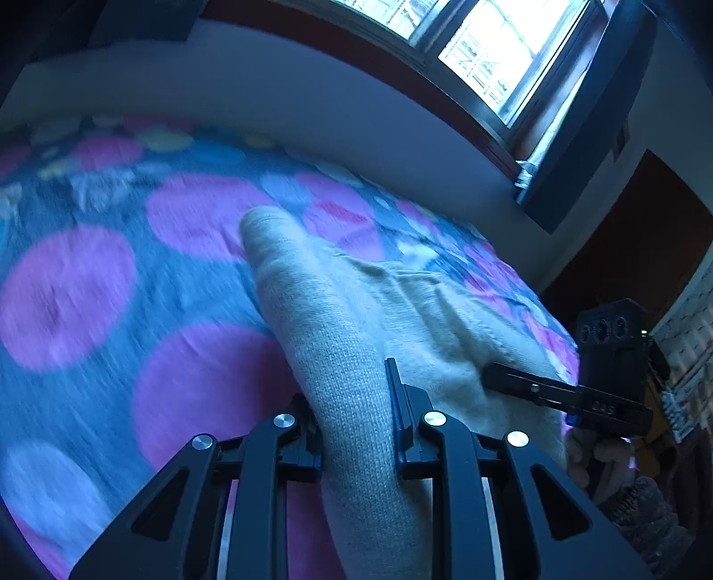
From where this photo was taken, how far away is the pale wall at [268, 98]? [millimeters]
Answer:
Close to 394 millimeters.
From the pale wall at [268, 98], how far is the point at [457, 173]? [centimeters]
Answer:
About 57.0 centimeters apart.
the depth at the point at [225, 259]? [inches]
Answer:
Depth: 8.4 inches.
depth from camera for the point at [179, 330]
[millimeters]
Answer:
That's 149 millimeters.
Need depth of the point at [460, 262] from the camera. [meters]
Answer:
It's roughly 0.512 meters from the lens.
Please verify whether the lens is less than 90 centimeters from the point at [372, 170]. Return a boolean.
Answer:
True
